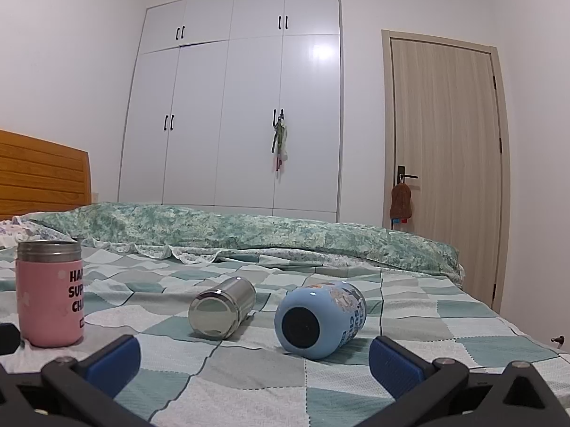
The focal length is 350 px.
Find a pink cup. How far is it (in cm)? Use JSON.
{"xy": [49, 267], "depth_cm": 32.1}
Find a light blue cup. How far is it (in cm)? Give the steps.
Pixel: (316, 318)
Opposite edges: (299, 288), (340, 346)
Apparent span = √((340 - 299)² + (346 - 288)²) = 71 px
Real span ≈ 7.7 cm
Depth = focal length × real span / apparent span = 350 × 7.7 / 71 = 38.0 cm
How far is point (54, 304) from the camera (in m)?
0.325
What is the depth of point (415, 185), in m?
2.121
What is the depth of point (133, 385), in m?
0.259
